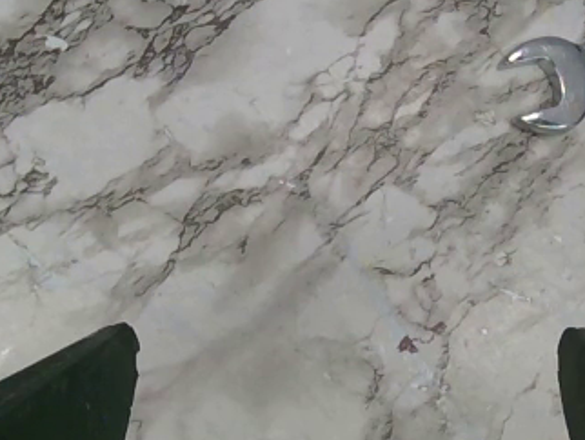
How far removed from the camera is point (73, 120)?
0.305 metres

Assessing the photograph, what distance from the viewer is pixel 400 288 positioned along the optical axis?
0.318 metres

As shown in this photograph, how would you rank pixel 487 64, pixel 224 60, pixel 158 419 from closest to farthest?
pixel 158 419 → pixel 224 60 → pixel 487 64

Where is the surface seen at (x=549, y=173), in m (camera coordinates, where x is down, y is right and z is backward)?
(-0.023, 0.126, -0.338)

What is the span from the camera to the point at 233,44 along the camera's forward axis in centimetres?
32.1

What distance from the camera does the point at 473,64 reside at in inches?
13.34

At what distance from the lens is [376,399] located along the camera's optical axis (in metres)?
0.309

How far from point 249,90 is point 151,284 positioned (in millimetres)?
94

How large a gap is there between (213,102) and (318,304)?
98 mm

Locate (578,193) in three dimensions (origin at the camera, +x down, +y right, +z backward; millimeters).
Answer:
(-13, 142, -339)

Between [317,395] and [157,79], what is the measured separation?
15.1 cm

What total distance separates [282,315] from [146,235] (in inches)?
2.59

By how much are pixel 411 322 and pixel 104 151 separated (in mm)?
150

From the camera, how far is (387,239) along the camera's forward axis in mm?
320

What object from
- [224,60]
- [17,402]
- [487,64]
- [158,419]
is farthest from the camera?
[487,64]

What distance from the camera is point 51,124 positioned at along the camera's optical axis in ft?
0.996

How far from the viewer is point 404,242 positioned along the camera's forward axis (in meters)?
0.321

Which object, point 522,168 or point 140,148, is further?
point 522,168

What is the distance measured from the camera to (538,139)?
1.114 ft

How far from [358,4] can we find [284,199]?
0.098m

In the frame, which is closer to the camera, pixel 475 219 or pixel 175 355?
pixel 175 355

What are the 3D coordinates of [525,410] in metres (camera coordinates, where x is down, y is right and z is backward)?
(0.089, 0.109, -0.320)
